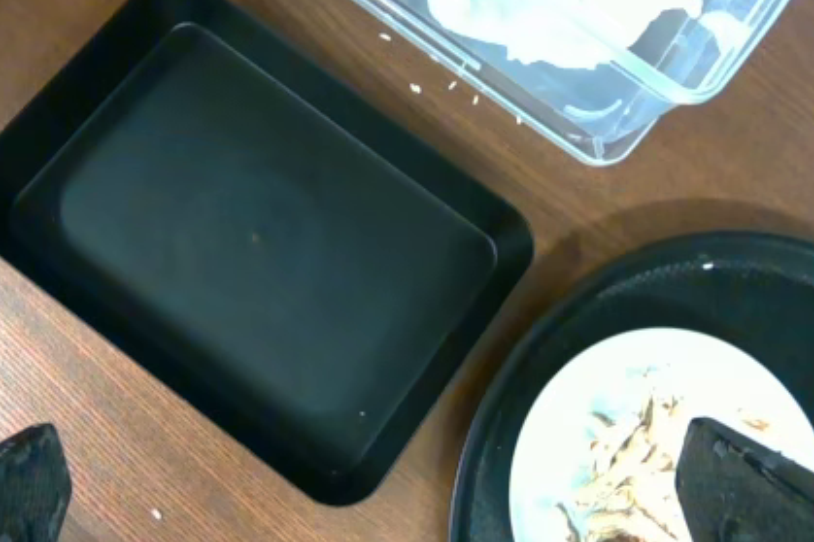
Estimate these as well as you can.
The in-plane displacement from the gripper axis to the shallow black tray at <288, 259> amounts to 5.3 centimeters left and 10.7 centimeters down.
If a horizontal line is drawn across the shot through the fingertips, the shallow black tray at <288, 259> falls above it.
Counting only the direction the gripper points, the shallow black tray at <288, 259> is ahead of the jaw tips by 25.8 centimeters.
